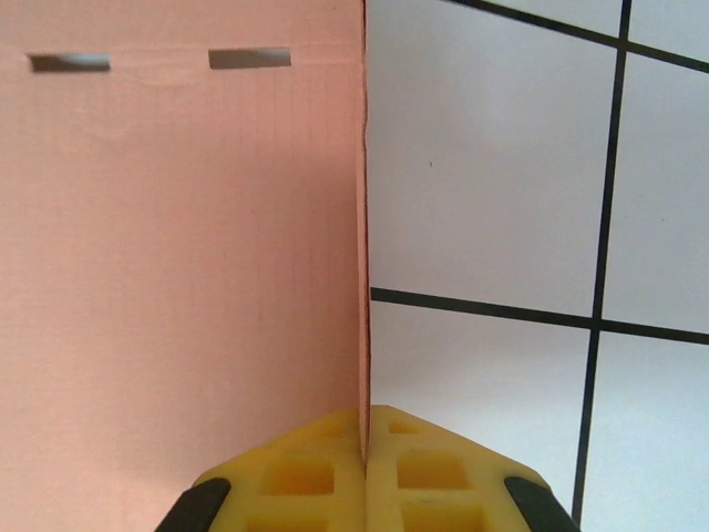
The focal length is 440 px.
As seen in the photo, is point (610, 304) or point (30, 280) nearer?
point (30, 280)

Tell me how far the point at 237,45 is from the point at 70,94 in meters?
0.046

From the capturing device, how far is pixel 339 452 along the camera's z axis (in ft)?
0.234

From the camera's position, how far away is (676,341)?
0.155 metres

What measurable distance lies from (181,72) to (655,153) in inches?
6.32

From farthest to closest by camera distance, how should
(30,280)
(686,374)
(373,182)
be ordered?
(686,374)
(373,182)
(30,280)

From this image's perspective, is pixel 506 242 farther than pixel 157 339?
Yes

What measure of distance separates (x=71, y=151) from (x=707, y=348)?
21.6cm

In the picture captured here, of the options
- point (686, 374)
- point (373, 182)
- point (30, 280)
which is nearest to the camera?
point (30, 280)

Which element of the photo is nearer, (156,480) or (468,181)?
(156,480)

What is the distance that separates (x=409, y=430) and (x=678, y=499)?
139 millimetres

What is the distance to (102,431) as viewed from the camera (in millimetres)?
112

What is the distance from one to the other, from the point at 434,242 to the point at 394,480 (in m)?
0.087

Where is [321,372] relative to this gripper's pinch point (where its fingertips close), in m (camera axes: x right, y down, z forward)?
(-0.011, -0.007, 0.025)

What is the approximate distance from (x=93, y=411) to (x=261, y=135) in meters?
0.085

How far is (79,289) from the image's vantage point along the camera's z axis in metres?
0.112

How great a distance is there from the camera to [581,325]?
0.486 feet

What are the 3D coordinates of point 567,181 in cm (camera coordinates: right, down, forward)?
(7.3, -3.1, 14.9)

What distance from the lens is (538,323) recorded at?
14.5 cm

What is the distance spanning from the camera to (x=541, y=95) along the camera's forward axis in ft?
0.486

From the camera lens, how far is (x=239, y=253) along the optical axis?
0.384ft

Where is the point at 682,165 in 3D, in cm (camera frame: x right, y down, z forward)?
(12.0, -3.8, 15.8)

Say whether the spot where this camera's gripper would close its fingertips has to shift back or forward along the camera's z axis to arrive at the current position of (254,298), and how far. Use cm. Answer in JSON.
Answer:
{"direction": "forward", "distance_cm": 2.4}

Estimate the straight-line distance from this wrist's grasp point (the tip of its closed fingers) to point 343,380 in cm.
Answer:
2.6

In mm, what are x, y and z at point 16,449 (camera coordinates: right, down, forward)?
(-85, 45, 109)

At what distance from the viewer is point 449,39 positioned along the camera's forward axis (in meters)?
0.142

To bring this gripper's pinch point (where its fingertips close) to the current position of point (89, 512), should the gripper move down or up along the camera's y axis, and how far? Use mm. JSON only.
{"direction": "down", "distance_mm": 28}
